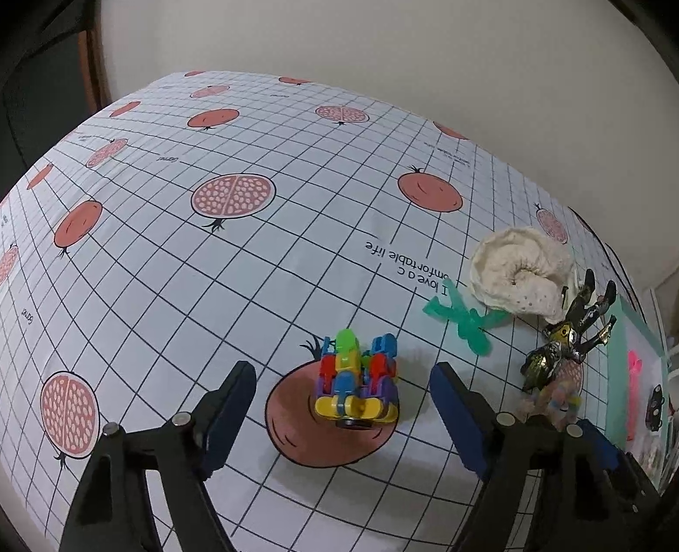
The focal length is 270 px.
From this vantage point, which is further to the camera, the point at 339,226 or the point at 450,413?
the point at 339,226

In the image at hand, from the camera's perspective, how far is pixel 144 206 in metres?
0.185

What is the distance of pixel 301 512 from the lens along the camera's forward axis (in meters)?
0.094

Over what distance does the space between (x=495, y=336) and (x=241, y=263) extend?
18.7 centimetres

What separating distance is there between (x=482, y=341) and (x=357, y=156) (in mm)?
212

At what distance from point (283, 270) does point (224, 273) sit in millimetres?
39

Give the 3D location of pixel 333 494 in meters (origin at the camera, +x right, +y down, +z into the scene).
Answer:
(-0.004, 0.110, 0.102)

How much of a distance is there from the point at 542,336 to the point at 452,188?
17.6cm

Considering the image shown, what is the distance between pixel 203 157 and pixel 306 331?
0.211 metres

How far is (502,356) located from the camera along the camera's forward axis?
16.1 cm

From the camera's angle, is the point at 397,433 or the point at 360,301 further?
the point at 360,301

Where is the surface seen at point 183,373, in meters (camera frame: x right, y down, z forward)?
(-0.088, 0.053, 0.124)

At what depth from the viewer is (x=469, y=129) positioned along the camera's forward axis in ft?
1.204

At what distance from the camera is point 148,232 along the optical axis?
171 mm

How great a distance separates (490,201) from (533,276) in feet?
0.482

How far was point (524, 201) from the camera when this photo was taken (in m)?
0.290

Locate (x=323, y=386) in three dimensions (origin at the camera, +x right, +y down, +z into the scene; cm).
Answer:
(-0.7, 5.0, 11.4)

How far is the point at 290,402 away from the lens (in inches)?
5.02

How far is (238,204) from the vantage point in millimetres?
199

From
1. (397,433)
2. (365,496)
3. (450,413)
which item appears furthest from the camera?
(397,433)

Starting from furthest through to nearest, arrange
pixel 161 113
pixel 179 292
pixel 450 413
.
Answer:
1. pixel 161 113
2. pixel 179 292
3. pixel 450 413

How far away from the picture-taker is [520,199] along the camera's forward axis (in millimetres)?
289

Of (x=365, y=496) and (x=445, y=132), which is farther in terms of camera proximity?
(x=445, y=132)
